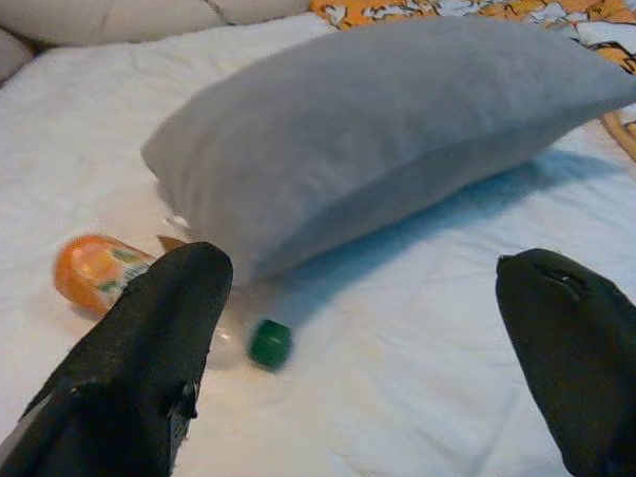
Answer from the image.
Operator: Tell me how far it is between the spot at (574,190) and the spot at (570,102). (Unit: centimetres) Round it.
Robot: 11
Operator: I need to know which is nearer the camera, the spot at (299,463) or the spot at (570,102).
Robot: spot at (299,463)
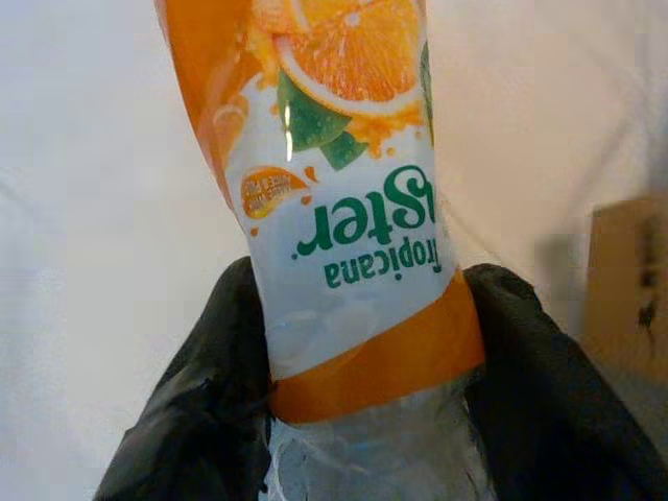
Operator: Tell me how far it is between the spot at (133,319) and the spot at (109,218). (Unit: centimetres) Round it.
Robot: 3
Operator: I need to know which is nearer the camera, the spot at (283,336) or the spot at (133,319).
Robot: spot at (283,336)
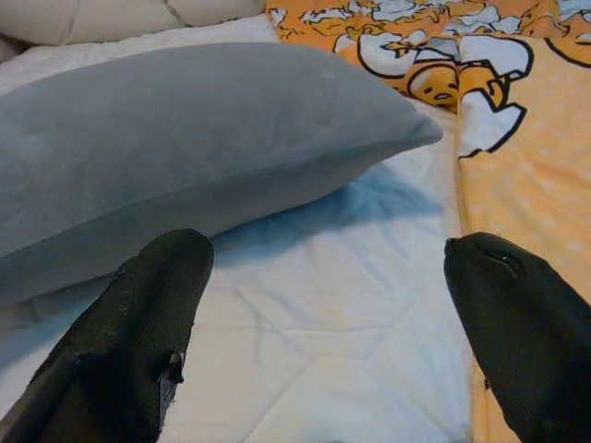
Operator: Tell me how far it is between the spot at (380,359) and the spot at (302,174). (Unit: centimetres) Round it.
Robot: 15
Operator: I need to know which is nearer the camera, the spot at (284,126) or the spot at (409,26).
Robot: spot at (284,126)
